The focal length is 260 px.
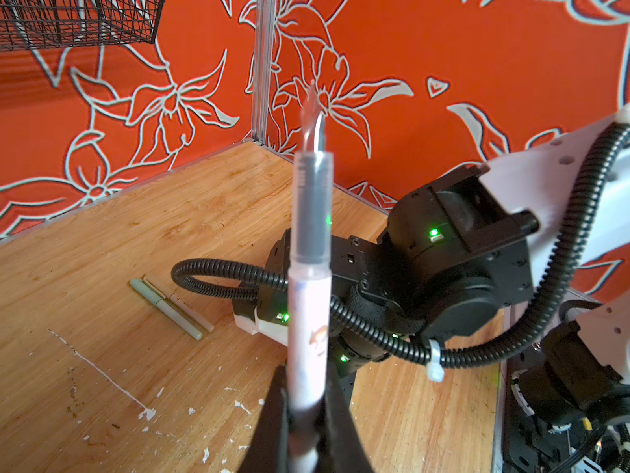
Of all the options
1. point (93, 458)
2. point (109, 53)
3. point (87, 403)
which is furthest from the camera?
point (109, 53)

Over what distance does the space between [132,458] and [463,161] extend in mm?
694

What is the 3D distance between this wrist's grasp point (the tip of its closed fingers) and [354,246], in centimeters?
11.3

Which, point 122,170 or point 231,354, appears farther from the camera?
point 122,170

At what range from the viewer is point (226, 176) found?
2.045 ft

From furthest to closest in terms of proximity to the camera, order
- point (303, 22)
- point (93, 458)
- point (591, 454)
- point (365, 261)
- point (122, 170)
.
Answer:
point (303, 22) > point (122, 170) > point (591, 454) > point (93, 458) > point (365, 261)

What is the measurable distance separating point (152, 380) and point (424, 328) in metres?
0.319

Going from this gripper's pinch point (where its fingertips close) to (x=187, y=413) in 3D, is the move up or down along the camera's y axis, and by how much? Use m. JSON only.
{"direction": "down", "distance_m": 0.139}

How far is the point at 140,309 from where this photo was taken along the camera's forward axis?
365 millimetres

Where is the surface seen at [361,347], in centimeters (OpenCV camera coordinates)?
(3.6, 8.1, 21.5)

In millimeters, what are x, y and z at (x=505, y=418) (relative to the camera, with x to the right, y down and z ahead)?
(249, 224, 371)

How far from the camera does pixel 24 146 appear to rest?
1.253 ft

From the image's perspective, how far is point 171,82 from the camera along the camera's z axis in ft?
1.738

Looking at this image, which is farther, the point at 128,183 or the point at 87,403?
the point at 128,183

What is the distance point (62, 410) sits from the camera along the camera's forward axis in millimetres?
276

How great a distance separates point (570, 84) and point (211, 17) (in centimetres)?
67.4

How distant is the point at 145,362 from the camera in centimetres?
32.3

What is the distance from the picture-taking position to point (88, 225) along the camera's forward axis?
0.442m

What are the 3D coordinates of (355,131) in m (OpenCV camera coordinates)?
(0.102, -0.250, 0.671)

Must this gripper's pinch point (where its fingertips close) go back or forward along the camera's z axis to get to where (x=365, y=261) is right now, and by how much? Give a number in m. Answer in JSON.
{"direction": "forward", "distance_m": 0.095}

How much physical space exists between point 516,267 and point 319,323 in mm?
130

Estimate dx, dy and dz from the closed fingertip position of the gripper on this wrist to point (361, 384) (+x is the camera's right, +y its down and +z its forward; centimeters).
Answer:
(6.7, 13.6, 26.9)

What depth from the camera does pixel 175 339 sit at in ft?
1.144

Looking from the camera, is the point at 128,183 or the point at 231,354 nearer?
the point at 231,354

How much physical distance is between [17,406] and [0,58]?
16.04 inches

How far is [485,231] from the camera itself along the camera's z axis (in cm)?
14.9

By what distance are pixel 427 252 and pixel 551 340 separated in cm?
29.8
